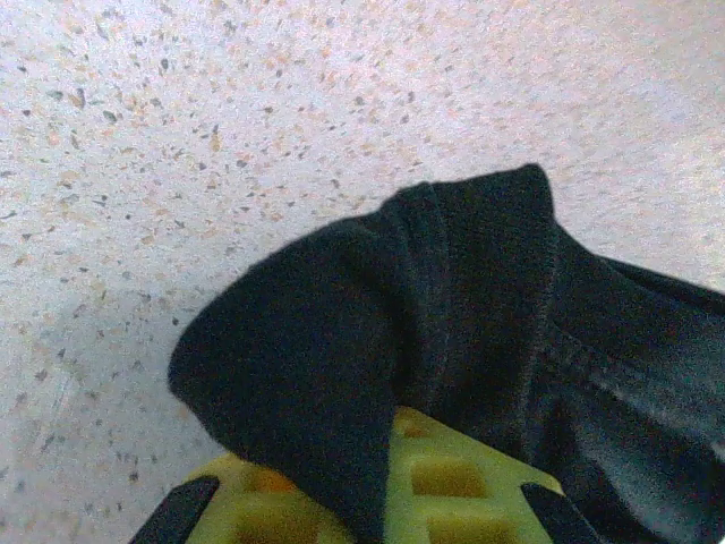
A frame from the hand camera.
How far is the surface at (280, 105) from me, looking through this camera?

16.2cm

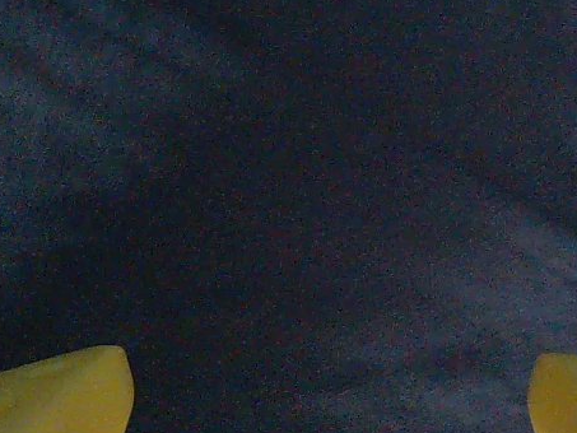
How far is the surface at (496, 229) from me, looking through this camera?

16.8cm

